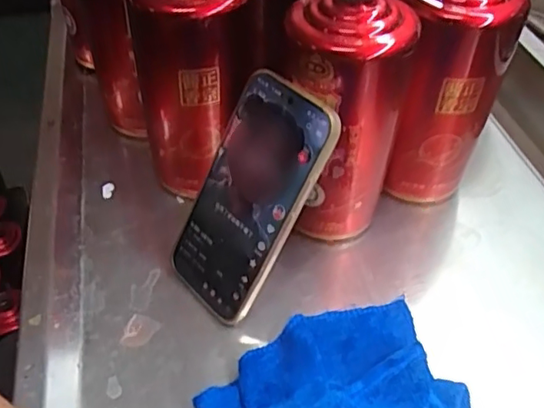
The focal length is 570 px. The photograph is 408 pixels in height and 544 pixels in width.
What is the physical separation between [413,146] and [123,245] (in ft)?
0.763

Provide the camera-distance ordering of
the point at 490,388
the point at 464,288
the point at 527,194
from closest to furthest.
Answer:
1. the point at 490,388
2. the point at 464,288
3. the point at 527,194

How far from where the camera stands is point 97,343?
379 millimetres

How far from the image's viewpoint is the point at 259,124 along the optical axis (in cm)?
36.2

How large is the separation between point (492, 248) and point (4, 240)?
789 millimetres

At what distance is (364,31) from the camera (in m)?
0.332

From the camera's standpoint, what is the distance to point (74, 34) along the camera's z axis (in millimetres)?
560

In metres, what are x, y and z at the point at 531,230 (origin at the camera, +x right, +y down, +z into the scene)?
(0.200, 0.020, 0.447)

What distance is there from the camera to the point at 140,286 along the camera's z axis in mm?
412

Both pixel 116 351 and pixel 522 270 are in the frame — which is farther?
pixel 522 270

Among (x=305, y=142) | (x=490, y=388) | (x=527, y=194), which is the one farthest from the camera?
(x=527, y=194)

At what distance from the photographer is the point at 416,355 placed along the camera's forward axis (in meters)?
0.353

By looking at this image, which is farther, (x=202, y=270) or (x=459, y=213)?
(x=459, y=213)

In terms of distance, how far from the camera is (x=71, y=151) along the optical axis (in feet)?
1.648

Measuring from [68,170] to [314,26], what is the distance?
263 mm

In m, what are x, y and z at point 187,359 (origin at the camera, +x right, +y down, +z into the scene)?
(-0.055, 0.101, 0.371)

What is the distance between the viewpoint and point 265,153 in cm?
35.8

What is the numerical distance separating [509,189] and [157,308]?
0.296 meters

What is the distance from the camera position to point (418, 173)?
1.464ft

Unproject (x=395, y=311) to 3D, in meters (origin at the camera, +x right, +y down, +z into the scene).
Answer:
(0.085, 0.075, 0.400)

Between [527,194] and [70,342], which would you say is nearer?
[70,342]

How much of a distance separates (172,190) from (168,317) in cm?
11.6

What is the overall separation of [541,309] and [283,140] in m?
0.221
